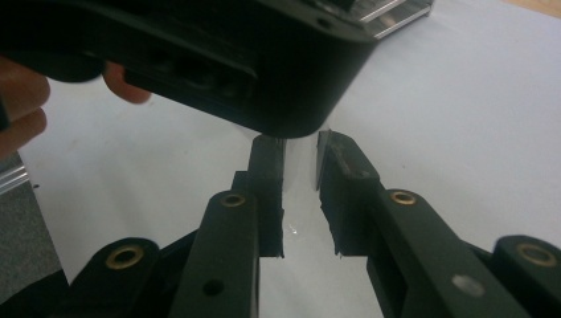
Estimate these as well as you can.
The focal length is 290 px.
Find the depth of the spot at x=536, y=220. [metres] 0.177
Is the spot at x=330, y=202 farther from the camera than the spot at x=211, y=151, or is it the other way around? spot at x=211, y=151
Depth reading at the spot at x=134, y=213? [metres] 0.190
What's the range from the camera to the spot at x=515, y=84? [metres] 0.251
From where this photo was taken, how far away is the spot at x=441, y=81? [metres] 0.257
